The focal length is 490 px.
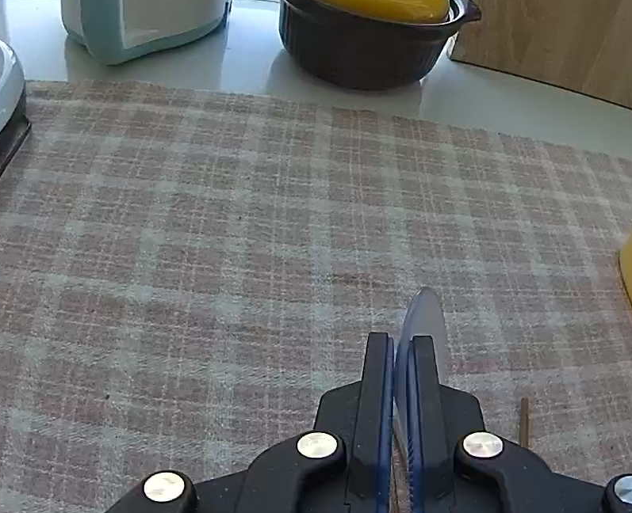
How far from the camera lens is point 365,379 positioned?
3.94 inches

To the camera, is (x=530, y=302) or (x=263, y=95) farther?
(x=263, y=95)

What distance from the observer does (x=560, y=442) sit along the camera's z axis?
0.226 m

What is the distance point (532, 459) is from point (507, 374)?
0.636ft

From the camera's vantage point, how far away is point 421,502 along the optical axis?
69 mm

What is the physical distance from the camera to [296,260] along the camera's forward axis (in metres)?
0.276

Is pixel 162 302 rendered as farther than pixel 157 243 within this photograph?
No

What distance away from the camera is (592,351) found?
26.6 centimetres

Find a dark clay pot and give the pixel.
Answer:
(365, 30)

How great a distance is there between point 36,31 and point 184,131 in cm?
24.0

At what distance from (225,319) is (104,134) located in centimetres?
16.8

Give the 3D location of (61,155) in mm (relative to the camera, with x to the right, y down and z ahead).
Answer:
(-175, -64, 295)

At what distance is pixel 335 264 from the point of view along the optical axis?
280 mm

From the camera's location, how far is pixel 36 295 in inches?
9.17

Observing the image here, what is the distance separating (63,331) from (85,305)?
0.018 m

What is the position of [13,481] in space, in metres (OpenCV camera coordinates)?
(-0.142, 0.102, 0.174)

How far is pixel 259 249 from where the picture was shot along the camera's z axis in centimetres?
27.8

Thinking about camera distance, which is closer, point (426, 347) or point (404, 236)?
point (426, 347)
